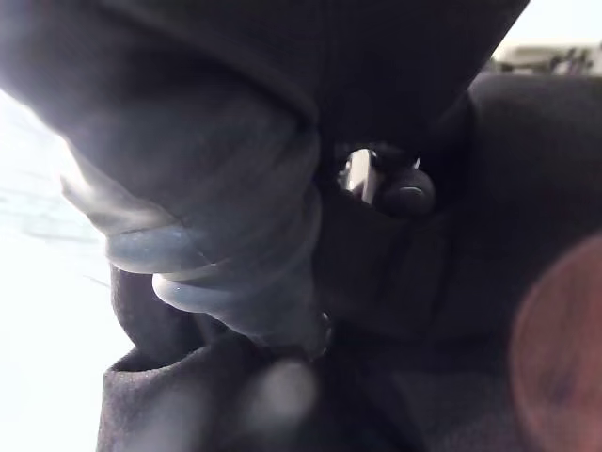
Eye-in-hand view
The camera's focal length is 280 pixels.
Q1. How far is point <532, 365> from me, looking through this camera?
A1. 8.2 centimeters

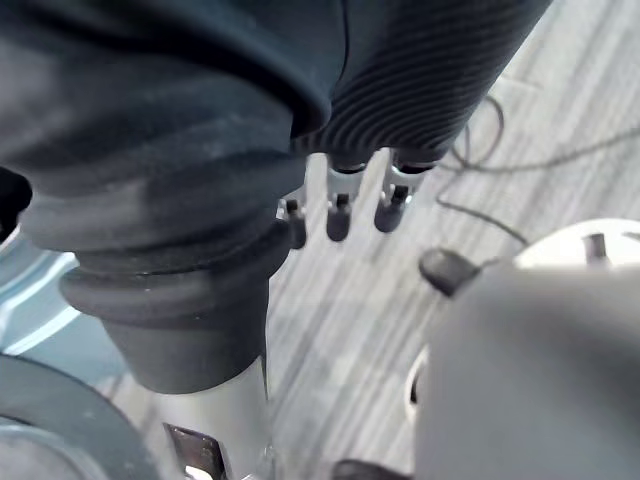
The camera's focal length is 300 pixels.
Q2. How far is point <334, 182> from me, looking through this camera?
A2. 15.1 centimeters

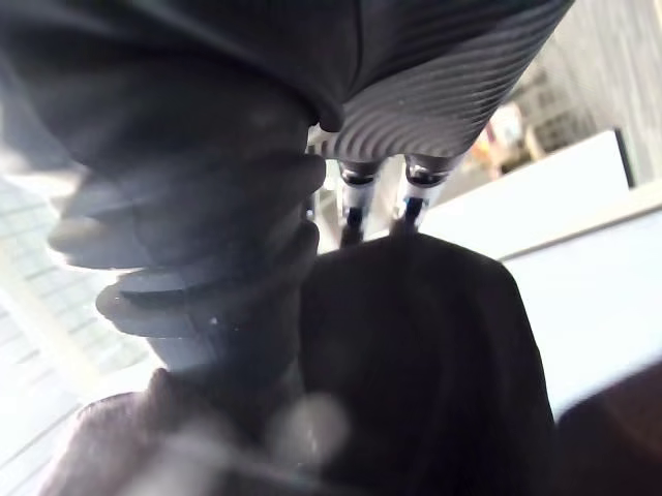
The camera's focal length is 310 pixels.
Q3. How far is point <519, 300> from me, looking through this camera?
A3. 11.5 centimeters

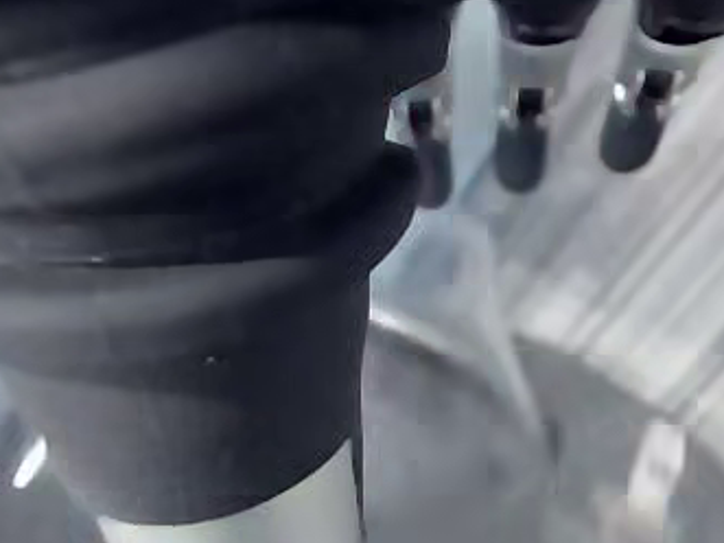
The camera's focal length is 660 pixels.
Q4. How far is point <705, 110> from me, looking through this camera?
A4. 54.7 centimeters

